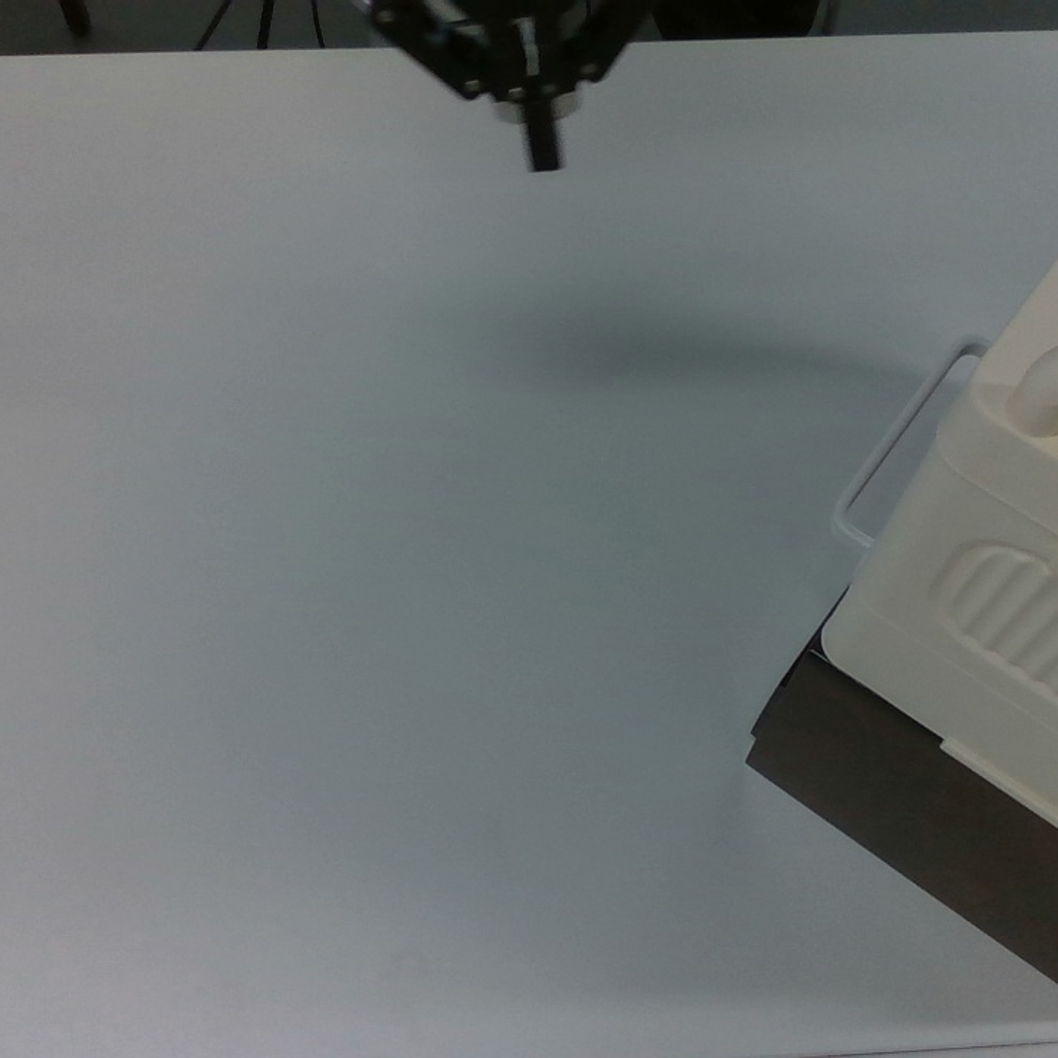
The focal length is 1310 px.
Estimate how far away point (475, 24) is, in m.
0.540
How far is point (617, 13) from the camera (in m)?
0.542
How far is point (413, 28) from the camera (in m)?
0.547
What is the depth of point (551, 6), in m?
0.534
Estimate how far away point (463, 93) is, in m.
0.571
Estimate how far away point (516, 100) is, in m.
0.574
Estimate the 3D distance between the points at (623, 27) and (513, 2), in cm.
4.7
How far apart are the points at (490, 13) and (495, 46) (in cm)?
1.5
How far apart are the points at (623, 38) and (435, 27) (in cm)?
8.1
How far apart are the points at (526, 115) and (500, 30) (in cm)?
4.7
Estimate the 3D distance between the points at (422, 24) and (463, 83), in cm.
3.0
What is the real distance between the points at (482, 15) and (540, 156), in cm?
8.5
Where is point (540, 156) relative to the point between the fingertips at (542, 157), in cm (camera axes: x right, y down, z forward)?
-0.1, 0.0, -0.2
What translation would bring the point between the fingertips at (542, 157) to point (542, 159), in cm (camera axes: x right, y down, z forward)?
0.0, 0.3, -0.8
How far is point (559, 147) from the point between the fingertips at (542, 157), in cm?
1.4
